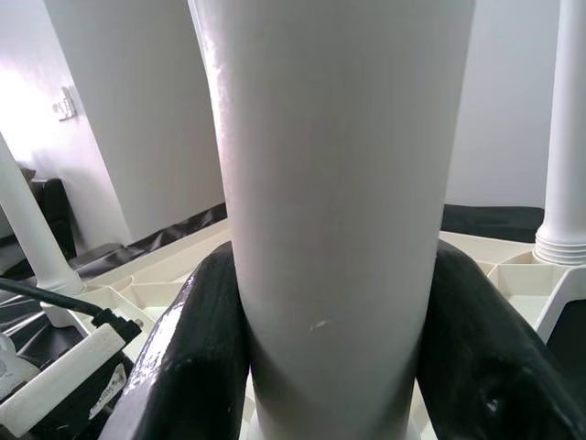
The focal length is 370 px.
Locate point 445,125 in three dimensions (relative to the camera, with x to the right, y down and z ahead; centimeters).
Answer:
(2.3, -1.4, 5.5)

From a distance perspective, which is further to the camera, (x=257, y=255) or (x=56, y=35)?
(x=56, y=35)

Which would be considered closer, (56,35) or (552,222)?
(552,222)

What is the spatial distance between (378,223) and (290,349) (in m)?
0.03

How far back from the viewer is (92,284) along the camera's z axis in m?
0.54

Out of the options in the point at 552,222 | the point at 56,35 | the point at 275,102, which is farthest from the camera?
the point at 56,35

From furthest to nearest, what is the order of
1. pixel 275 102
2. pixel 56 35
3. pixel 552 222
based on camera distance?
pixel 56 35, pixel 552 222, pixel 275 102

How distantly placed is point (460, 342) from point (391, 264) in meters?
0.02

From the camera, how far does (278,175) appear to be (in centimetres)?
5.4

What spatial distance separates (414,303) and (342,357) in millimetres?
15

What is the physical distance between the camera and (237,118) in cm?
5.5

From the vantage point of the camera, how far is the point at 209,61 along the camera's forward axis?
0.06m

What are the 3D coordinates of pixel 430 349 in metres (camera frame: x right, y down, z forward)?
(0.024, 0.024, 0.065)

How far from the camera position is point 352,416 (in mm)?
66

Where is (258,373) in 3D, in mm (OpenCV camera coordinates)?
(-6, 30, 71)

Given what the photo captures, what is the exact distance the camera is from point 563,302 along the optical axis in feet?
1.03

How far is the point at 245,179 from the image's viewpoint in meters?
0.06

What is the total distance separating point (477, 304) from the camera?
0.06 metres

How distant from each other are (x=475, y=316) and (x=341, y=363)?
0.02 metres

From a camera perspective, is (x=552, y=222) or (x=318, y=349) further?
(x=552, y=222)

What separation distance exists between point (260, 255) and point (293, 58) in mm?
29

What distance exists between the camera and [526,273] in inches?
14.20

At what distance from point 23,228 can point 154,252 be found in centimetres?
17.1
